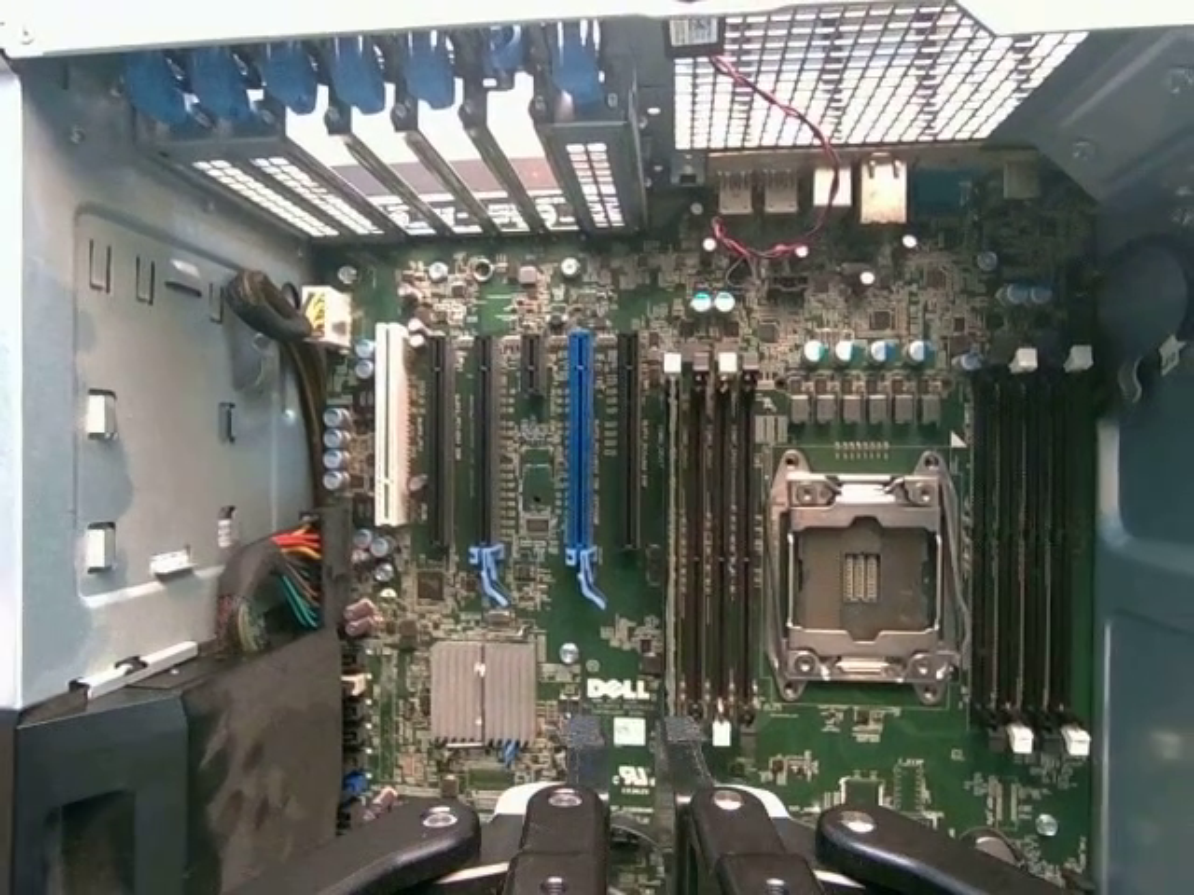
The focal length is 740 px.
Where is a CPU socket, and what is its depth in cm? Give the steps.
Pixel: (864, 577)
Edge pixels: (864, 680), (867, 473)
Apparent span = sqrt((867 - 864)^2 + (680 - 473)^2) = 207 px
Physical span: about 8.5 cm
Distance from the camera = focal length * physical span / apparent span = 740 * 8.5 / 207 = 30.4 cm
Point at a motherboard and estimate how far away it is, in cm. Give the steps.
Pixel: (769, 502)
Edge pixels: (354, 518), (1089, 524)
Apparent span = sqrt((1089 - 354)^2 + (524 - 518)^2) = 735 px
Physical span: about 30.9 cm
Distance from the camera = focal length * physical span / apparent span = 740 * 30.9 / 735 = 31.1 cm
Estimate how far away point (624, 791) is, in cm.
31.6
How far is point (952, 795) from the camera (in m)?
0.301
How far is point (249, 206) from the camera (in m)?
0.275
